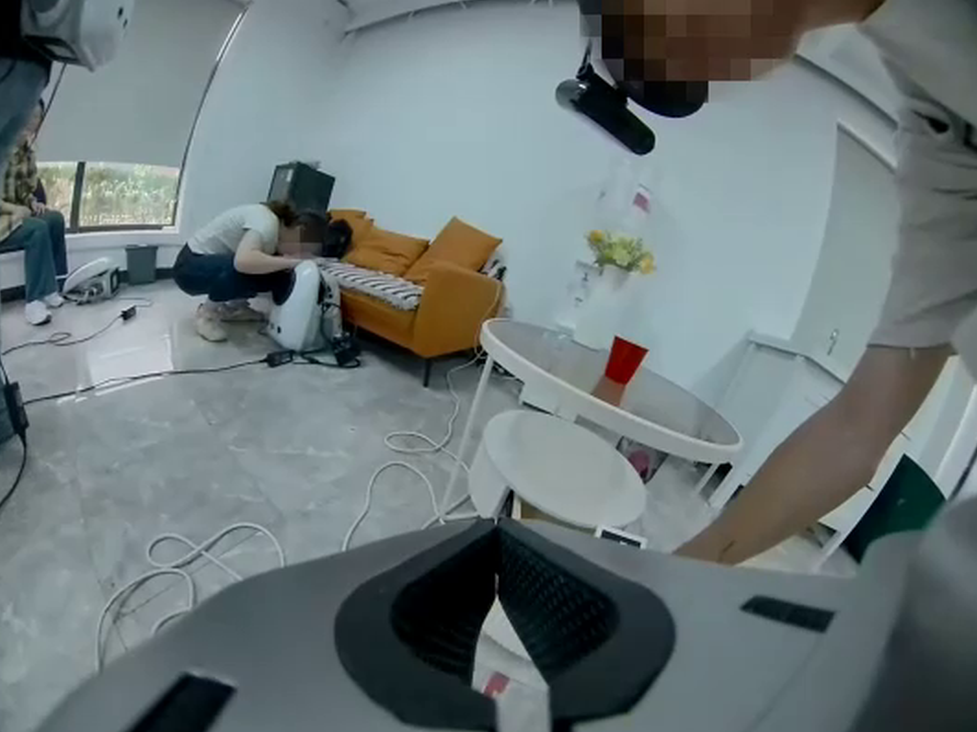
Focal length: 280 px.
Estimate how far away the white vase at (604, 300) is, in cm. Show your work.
Actual size ≈ 22.6 cm
Edges: (593, 346), (612, 267)
Apparent size = √((612 - 593)² + (346 - 267)²) = 81 px
Distance = focal length · actual size / apparent size = 280 · 22.6 / 81 = 78.1 cm
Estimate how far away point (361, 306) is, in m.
1.162
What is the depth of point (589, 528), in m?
0.473
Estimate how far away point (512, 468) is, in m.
0.573
